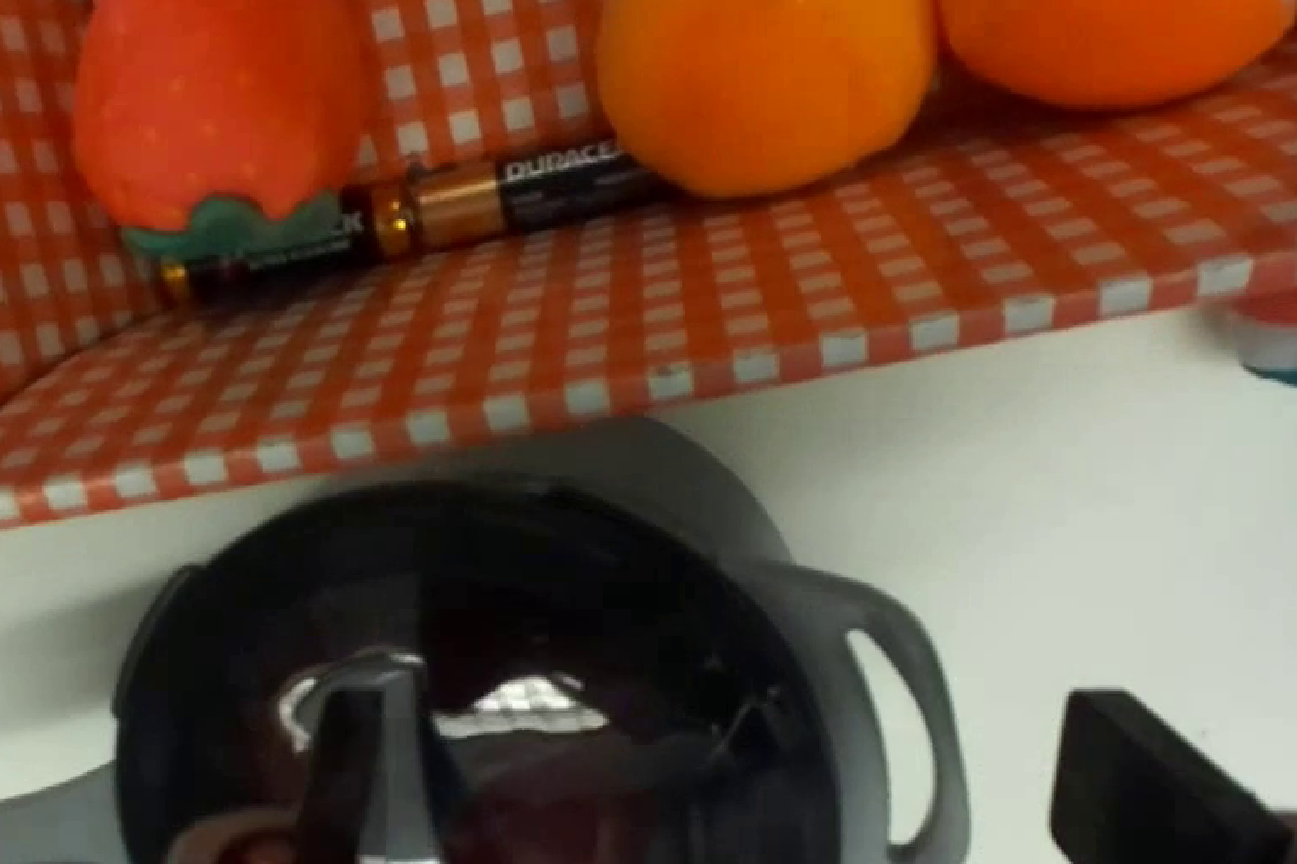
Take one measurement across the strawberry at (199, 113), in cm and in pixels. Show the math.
Actual size ≈ 4.8 cm
Endpoints: (72, 113), (366, 113)
Size in the image = 366 − 72 = 294 px
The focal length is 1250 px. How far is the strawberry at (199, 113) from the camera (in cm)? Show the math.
Depth = focal length × actual size / size in the image = 1250 × 4.8 / 294 = 20.4 cm
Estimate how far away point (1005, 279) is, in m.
0.153
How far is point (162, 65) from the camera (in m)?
0.195
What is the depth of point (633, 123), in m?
0.206
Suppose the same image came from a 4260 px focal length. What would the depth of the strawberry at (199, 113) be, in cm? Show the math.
Depth = focal length × actual size / size in the image = 4260 × 4.8 / 294 = 69.6 cm
